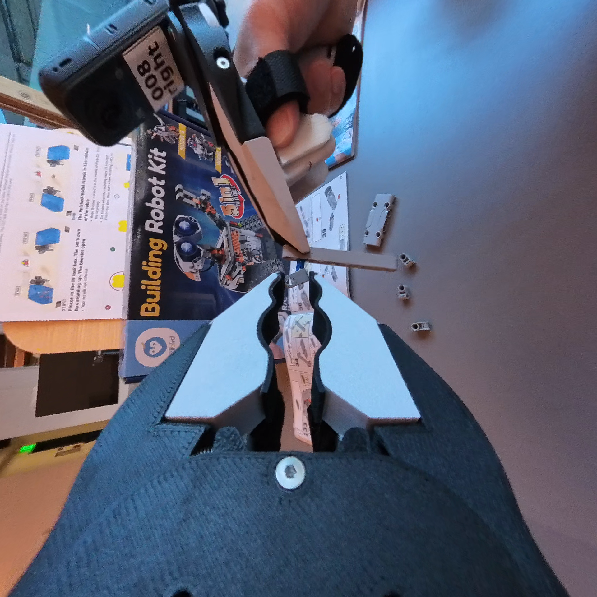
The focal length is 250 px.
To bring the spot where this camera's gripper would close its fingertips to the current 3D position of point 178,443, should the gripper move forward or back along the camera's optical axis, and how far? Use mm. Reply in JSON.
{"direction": "back", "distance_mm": 94}

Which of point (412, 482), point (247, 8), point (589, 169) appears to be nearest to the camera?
point (412, 482)

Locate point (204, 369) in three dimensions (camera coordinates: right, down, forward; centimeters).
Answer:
(-2.9, 2.2, 7.7)

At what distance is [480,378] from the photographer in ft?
0.67

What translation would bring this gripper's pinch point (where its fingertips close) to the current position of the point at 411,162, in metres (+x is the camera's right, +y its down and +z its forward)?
(0.118, -0.128, 0.109)

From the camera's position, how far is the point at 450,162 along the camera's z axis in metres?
0.23

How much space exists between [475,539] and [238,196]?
0.39 m

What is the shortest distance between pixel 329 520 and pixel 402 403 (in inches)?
1.34

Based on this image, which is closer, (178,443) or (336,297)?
(178,443)

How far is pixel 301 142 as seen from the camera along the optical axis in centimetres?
14.5

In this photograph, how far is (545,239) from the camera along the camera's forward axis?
178 mm

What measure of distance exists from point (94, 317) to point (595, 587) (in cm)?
51.8

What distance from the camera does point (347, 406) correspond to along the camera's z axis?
6.7 cm

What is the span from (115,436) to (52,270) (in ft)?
1.32

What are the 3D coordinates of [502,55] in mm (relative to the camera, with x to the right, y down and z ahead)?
(166, -198, 204)

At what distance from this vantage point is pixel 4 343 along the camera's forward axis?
306.9 centimetres

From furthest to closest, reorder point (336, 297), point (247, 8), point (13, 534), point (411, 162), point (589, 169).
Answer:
point (13, 534), point (411, 162), point (589, 169), point (247, 8), point (336, 297)

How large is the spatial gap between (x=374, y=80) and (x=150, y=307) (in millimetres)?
376

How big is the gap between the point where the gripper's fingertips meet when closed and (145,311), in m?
0.21

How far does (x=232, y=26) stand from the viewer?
702 millimetres

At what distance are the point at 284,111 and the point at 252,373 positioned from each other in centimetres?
13.9

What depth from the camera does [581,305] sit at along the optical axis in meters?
0.16

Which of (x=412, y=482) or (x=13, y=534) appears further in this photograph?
(x=13, y=534)

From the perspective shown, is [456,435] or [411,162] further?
[411,162]

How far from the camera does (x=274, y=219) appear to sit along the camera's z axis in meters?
0.14

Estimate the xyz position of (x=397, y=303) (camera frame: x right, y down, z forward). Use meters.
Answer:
(0.105, 0.006, 0.265)

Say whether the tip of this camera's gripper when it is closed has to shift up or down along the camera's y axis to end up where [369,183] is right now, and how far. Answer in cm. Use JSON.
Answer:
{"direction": "up", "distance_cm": 12.4}
